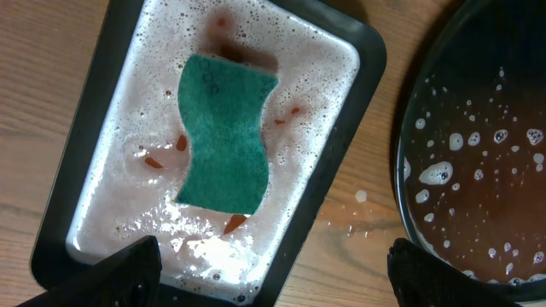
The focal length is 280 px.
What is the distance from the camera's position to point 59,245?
219 mm

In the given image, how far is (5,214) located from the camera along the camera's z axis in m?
0.225

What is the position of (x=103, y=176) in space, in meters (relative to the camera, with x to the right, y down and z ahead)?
(-0.138, 0.018, 0.221)

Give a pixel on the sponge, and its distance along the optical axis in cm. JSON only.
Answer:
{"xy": [223, 136], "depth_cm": 20.6}

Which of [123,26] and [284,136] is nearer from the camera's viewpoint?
[123,26]

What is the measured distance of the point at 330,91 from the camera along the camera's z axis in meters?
0.235

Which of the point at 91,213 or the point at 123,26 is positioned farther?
the point at 91,213

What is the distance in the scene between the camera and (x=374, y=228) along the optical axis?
283 millimetres

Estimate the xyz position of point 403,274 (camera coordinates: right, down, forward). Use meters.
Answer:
(0.040, 0.037, 0.086)

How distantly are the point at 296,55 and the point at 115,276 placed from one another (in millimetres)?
198

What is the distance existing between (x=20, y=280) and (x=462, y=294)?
0.326 m

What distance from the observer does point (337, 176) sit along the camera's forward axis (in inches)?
10.33

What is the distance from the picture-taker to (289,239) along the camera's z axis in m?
0.252

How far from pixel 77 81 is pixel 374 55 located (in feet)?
0.751

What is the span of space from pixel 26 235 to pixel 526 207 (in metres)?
0.487

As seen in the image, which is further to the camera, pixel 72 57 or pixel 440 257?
pixel 440 257

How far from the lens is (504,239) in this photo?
0.301 m

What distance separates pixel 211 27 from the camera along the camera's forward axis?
209mm
